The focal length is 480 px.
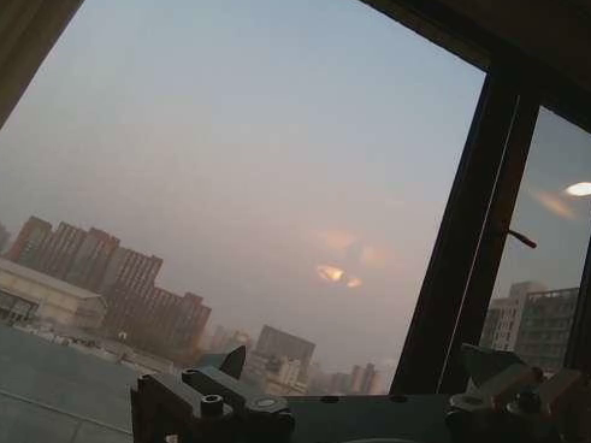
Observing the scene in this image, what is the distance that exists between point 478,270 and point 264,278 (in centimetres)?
42.7

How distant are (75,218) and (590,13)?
1040mm

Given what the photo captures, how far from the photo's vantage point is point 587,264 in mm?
962

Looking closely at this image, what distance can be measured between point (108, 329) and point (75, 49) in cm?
49.6

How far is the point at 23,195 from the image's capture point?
822 millimetres

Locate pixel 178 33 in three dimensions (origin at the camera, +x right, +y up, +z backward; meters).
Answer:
(-0.217, 0.351, -0.926)

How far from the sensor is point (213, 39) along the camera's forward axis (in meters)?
0.936

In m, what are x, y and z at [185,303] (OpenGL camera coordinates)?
(-0.187, -0.143, -0.830)

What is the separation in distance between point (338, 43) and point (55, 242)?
0.648 m

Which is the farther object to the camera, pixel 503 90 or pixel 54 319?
pixel 503 90

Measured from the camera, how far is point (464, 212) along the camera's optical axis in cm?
94.7

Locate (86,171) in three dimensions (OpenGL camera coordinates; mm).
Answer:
(-357, 84, -846)

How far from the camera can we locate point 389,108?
0.975 m

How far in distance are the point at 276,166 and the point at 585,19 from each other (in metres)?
0.683

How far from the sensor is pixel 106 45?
2.948 ft

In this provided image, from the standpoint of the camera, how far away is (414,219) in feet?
3.082

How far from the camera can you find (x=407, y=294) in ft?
2.974

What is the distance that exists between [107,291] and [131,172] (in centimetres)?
20.9

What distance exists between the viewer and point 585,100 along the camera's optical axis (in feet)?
3.309
